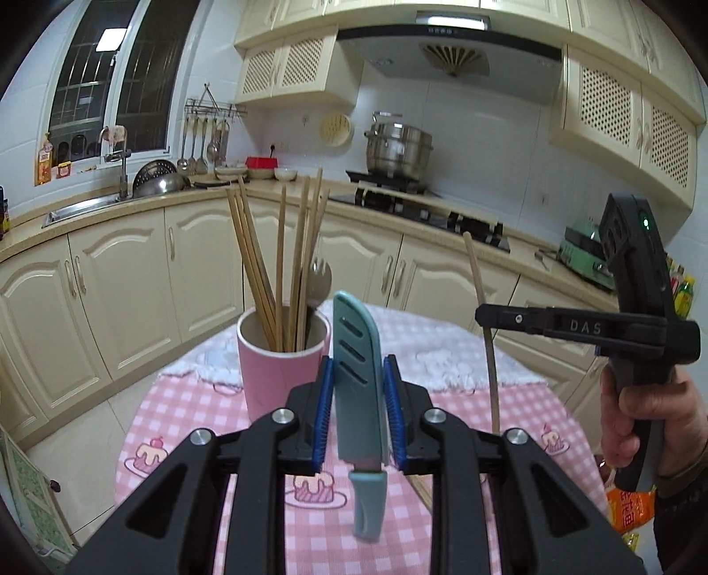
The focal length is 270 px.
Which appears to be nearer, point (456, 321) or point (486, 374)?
point (486, 374)

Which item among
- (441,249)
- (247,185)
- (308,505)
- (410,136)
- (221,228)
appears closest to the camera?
(308,505)

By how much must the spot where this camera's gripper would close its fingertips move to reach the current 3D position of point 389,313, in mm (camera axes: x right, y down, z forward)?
(58, -3, 347)

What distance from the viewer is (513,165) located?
1.062 metres

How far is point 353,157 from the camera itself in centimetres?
145.5

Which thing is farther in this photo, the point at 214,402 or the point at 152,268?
the point at 152,268

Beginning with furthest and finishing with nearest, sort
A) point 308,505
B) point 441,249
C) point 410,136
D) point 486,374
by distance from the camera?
point 410,136, point 441,249, point 486,374, point 308,505

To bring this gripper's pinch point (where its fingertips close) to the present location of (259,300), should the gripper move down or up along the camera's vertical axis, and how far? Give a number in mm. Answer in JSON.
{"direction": "up", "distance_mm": 30}

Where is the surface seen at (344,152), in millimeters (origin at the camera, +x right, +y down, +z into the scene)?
(-75, -857, 1467)

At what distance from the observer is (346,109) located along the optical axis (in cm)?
134.1

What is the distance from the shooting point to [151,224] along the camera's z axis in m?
0.811

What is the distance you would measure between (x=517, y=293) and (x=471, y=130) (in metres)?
0.896

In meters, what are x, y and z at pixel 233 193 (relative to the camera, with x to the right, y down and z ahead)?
(-0.117, -0.097, 0.228)

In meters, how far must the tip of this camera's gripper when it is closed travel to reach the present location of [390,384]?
0.037

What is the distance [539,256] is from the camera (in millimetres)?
850

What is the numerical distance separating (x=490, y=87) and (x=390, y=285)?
1141 mm

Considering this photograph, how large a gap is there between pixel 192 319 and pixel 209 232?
42.8 cm

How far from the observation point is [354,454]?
0.103 metres

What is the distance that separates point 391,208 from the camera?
39.36 inches

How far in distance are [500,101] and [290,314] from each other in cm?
144.7

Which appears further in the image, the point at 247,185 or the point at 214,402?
the point at 247,185

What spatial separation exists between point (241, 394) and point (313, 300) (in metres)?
0.140

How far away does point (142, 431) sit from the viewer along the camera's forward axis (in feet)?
0.614

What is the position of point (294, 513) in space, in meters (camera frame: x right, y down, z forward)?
(-0.051, 0.179, 0.166)

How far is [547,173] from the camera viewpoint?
98.3 cm

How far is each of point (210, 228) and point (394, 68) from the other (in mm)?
1226

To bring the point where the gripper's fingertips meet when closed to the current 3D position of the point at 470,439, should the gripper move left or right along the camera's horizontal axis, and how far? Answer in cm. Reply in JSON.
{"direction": "right", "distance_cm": 3.2}
